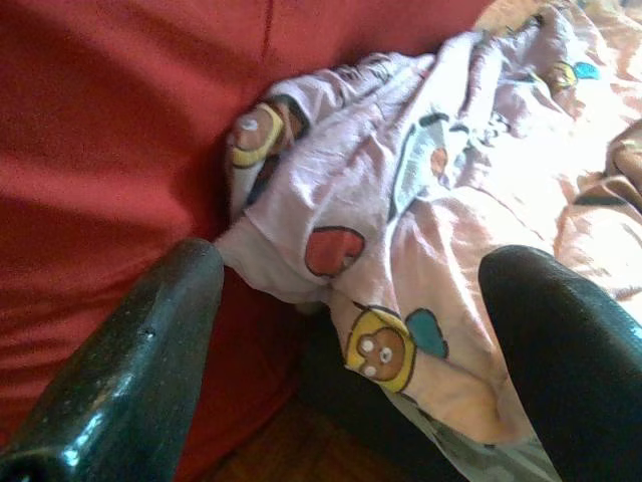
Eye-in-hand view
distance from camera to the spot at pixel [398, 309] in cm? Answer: 36.4
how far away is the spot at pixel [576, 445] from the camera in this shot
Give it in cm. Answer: 6.8
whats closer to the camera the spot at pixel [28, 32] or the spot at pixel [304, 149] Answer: spot at pixel [28, 32]
